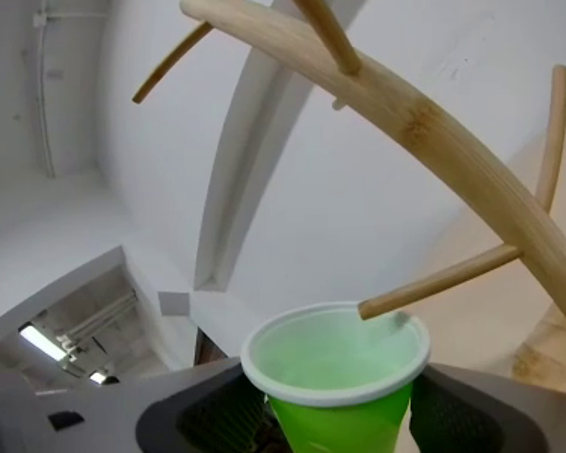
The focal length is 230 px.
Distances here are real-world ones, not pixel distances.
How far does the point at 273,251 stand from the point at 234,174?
386 millimetres

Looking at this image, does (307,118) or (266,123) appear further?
(266,123)

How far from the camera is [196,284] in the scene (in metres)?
1.478

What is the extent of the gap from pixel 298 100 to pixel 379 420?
0.823 m

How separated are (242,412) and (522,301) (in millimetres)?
257

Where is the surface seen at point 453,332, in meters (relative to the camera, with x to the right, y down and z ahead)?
(0.203, 0.131, 0.210)

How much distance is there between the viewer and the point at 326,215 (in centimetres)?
81.4

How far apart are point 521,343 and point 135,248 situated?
1.922 m

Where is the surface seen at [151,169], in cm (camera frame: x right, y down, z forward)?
(-72.9, -31.2, 121.8)

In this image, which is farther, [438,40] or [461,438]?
[438,40]

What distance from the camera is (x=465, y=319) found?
8.18 inches

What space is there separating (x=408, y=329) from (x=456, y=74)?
2.150 feet

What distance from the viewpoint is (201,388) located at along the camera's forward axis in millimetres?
70

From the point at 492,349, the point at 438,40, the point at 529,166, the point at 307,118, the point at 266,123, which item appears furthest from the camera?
the point at 266,123

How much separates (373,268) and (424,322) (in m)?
0.491

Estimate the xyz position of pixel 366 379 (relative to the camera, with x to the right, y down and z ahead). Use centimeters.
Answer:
(3.8, 7.7, 9.4)

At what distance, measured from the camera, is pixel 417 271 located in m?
0.495

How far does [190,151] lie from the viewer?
92.5cm

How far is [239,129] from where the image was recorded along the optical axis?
2.690ft

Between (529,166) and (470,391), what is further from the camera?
(529,166)

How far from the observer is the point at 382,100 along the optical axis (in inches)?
2.73

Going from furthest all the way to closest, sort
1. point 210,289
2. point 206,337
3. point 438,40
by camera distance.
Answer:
1. point 206,337
2. point 210,289
3. point 438,40

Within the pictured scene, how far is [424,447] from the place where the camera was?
0.063 metres
